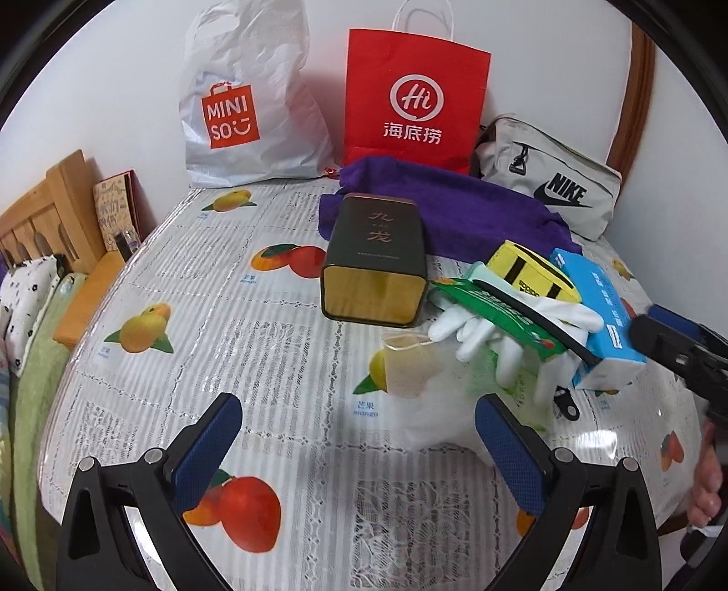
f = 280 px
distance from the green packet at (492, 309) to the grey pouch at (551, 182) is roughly 0.406 meters
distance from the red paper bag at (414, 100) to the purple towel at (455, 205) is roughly 0.187 meters
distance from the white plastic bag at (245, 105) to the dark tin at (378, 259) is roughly 0.303 meters
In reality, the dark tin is 0.075 meters wide.
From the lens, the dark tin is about 0.198 meters away.
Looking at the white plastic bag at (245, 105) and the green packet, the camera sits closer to the green packet.
